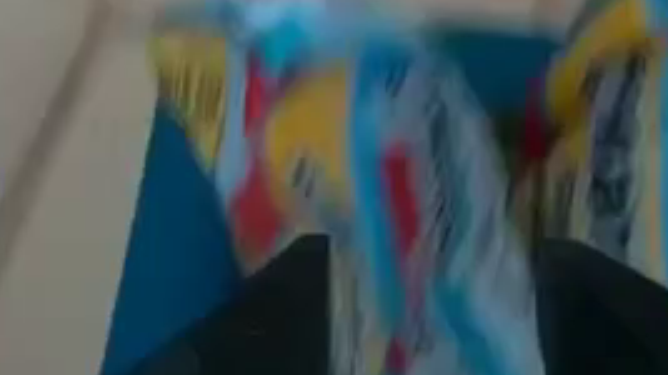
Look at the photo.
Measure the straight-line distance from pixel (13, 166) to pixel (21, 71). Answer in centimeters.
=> 3.3
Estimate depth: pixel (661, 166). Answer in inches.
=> 6.3
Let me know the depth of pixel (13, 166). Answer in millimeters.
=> 268
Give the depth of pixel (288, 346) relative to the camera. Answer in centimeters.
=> 7.6
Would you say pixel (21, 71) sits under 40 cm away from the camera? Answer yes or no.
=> yes
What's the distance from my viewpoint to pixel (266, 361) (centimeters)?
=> 7.1
